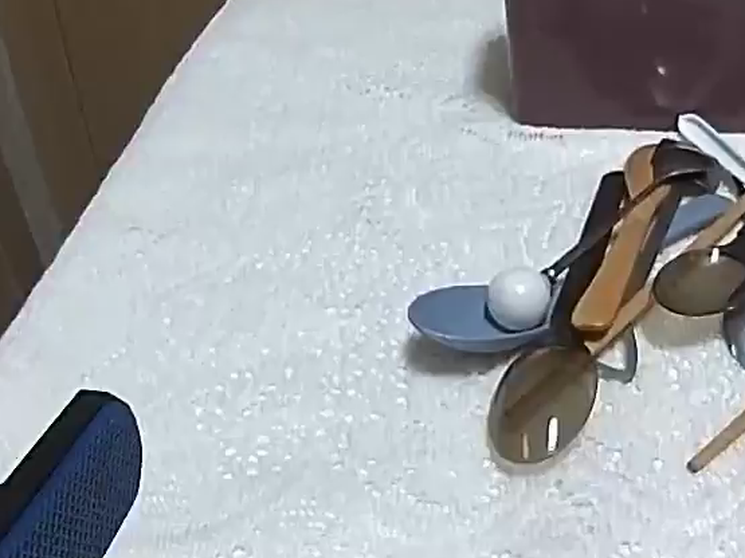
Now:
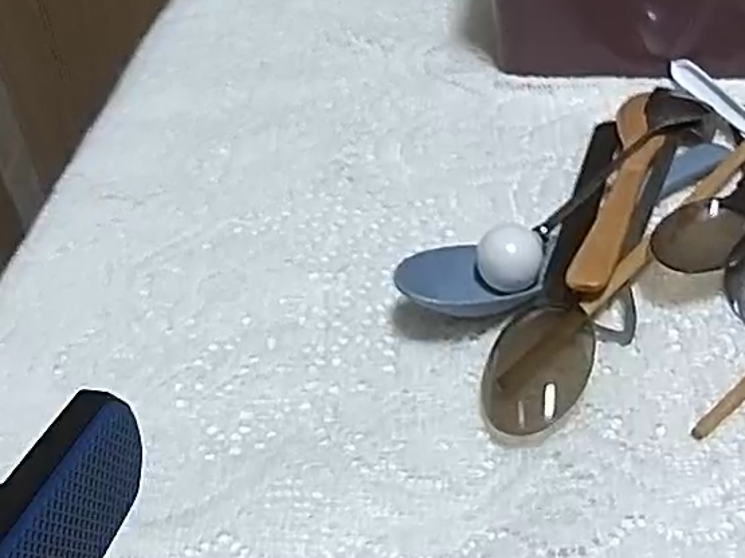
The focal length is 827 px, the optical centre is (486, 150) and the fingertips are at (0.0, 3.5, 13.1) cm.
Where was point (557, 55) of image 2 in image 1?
[569, 107]
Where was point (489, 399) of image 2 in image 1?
[496, 430]
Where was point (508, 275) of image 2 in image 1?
[516, 315]
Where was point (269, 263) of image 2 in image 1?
[288, 298]
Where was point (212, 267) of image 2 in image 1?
[233, 300]
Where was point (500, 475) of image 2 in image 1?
[504, 502]
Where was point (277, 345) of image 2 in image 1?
[294, 375]
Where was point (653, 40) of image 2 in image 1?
[662, 95]
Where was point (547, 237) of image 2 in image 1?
[554, 280]
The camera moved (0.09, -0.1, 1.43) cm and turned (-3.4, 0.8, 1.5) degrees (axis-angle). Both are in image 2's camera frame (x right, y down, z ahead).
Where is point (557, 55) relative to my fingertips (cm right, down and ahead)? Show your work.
Match in image 1: (569, 107)
Lens distortion: small
Without the rotation = (569, 107) rotated by (3.4, -0.8, -1.5) degrees = (556, 56)
Shift in x = 556 - 557 = -1 px, too small to triangulate
Depth by eye ≈ 37.6 cm
Right of the camera = (x - centre x) × depth / focal length = (557 - 486) × 37.6 / 827 = 3.2 cm
Down from the camera = (y - centre y) × depth / focal length = (55 - 150) × 37.6 / 827 = -4.3 cm
From the fingertips = (right, down, depth) - fingertips = (3.2, -4.3, 37.6) - (0.0, 3.5, 13.1) = (3.2, -7.8, 24.5) cm
Would the fingertips close on that exact spot? no
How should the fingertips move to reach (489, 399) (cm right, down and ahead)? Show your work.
Match in image 1: (496, 430)
Lens distortion: too large to triangulate
Depth by eye ≈ 22.4 cm
Right of the camera ≈ 0.1 cm
Down from the camera ≈ 7.0 cm
From the fingertips = (right, down, depth) - fingertips = (0.1, 7.0, 22.4) - (0.0, 3.5, 13.1) = (0.1, 3.5, 9.3) cm
Would the fingertips close on that exact spot? no
